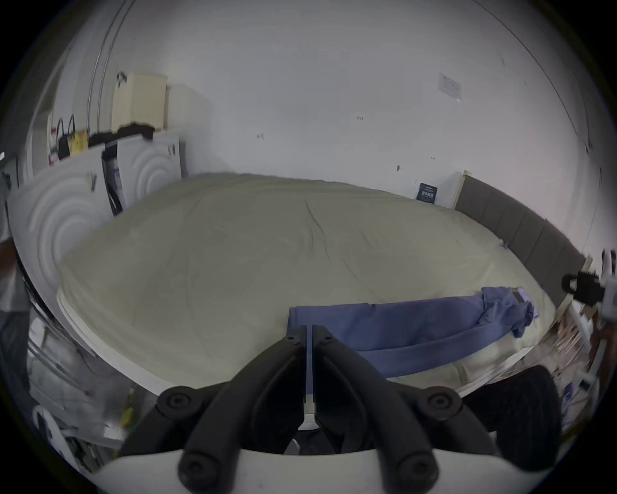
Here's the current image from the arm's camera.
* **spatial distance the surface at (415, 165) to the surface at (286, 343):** 1449 millimeters
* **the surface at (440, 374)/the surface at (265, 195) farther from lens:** the surface at (265, 195)
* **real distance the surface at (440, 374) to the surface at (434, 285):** 234 millimeters
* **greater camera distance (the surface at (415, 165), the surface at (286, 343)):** the surface at (415, 165)
